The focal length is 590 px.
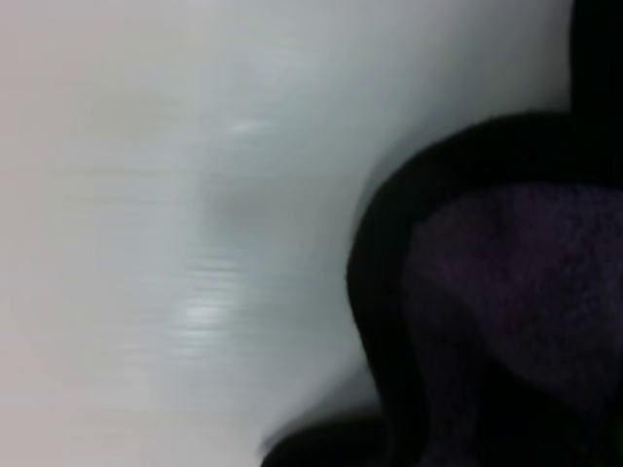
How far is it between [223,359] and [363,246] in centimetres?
3.9

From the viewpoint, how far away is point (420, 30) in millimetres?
99

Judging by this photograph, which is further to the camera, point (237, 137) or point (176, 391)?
point (176, 391)

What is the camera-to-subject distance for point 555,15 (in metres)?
0.103

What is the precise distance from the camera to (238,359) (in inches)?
5.03

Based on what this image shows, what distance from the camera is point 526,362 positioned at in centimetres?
12.0

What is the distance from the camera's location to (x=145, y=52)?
10.0 centimetres

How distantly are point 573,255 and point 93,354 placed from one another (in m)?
0.099

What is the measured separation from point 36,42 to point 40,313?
0.053 m

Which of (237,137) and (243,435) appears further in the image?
(243,435)

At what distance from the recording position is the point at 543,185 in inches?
4.51

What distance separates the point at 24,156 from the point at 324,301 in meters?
0.063

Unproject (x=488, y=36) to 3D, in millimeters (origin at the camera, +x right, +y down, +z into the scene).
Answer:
(31, -35, 102)

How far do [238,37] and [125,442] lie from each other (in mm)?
93

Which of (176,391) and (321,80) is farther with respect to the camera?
(176,391)

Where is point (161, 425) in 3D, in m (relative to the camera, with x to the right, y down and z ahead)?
(-0.033, 0.042, 0.135)

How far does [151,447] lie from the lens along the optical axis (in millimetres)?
137

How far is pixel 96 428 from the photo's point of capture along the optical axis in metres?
0.134

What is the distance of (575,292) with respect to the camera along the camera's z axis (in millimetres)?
115

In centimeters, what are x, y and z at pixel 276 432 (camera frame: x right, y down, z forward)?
(-0.7, 4.4, 13.6)

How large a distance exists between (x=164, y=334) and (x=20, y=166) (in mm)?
43
